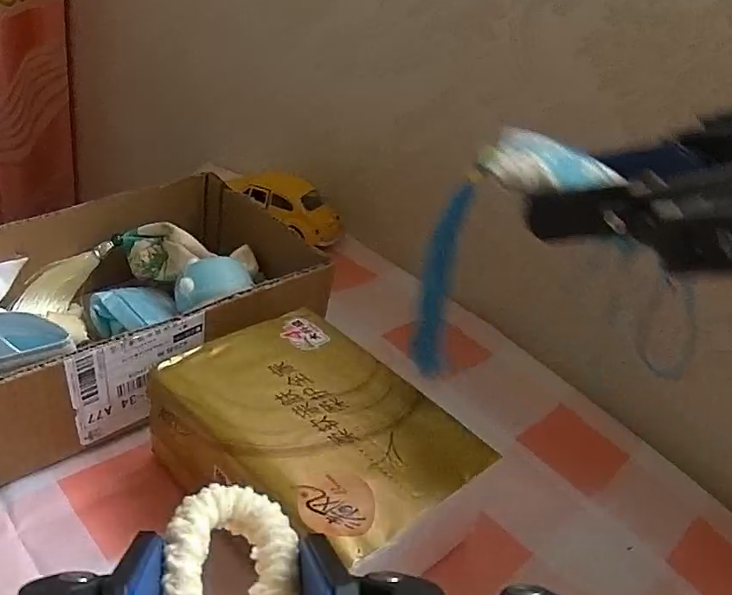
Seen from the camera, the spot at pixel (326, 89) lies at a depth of 511mm.
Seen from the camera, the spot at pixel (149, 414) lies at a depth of 287mm.
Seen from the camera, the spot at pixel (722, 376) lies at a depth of 348mm.
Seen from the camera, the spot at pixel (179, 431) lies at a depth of 268mm.
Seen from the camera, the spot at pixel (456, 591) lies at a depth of 269mm.
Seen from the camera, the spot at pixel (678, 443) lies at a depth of 377mm.
